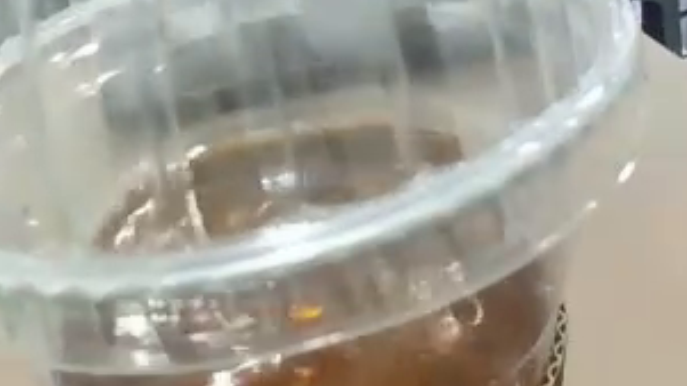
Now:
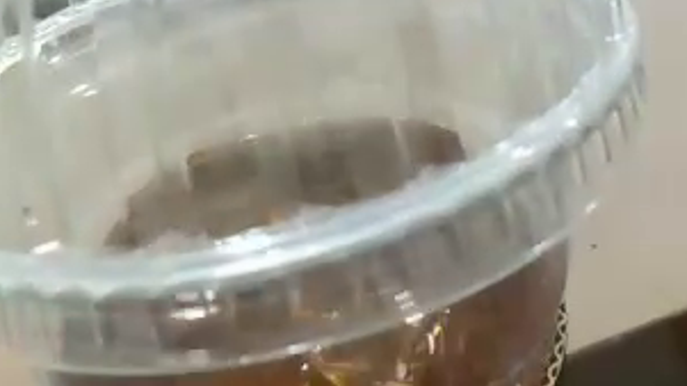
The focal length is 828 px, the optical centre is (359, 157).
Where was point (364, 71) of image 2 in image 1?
moved
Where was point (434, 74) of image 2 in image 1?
moved
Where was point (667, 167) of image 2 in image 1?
out of view
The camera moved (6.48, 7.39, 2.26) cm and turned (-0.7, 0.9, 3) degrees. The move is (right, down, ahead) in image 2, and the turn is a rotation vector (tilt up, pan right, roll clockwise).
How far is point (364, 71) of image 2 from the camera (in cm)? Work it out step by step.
In image 1: it moved, so can't triangulate
Depth ≈ 7.9 cm
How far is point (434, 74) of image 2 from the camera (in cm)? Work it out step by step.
In image 1: it moved, so can't triangulate
Depth ≈ 7.9 cm
